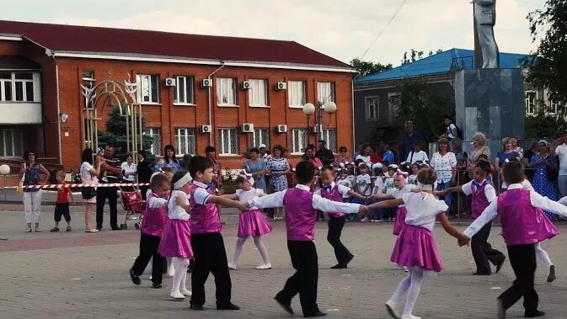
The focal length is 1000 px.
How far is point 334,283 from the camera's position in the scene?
12.9 metres

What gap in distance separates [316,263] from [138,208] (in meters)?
13.0

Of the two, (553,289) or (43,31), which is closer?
(553,289)

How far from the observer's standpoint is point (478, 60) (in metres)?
25.7

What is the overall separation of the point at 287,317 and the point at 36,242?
1138cm

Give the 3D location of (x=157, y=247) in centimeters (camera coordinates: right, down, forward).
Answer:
(-166, 117, 1332)

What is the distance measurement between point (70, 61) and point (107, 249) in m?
41.7

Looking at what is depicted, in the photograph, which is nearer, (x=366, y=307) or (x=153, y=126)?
(x=366, y=307)

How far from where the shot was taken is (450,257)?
15.5 meters

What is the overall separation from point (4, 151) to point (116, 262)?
46.0 meters

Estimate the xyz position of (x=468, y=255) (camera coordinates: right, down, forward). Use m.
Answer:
(2.96, 1.54, 15.82)

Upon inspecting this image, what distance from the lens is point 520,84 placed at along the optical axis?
933 inches

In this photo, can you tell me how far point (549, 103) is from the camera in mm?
31131

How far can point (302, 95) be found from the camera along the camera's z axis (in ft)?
225

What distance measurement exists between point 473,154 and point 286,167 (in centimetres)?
602

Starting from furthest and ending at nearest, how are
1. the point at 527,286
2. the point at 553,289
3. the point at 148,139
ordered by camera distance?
the point at 148,139
the point at 553,289
the point at 527,286

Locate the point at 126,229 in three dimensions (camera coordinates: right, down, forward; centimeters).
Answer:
(-362, 162, 2345)

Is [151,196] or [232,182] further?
[232,182]

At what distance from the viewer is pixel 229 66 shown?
213 ft

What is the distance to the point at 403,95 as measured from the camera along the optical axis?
6033cm

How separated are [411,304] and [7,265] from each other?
8.49 m

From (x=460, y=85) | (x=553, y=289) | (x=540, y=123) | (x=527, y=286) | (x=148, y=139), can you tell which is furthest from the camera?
(x=540, y=123)

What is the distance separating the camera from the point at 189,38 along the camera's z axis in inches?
2659
